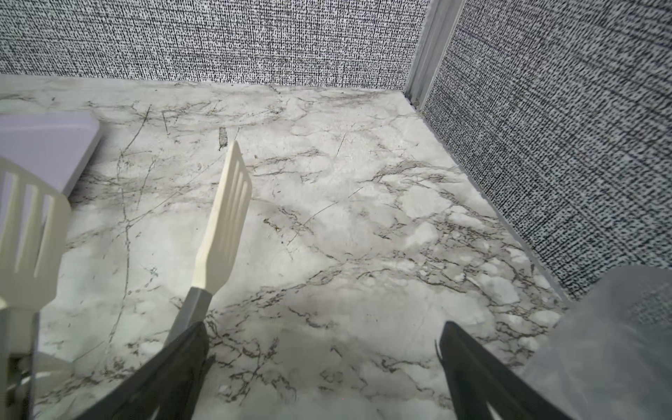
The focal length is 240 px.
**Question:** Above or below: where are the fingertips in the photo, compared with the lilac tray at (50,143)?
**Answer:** below

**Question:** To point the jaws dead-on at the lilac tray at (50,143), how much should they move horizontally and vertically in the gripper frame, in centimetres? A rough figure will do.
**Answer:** 29 centimetres to the left, 3 centimetres up

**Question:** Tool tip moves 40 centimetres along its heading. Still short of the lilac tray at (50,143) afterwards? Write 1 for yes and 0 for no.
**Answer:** 0

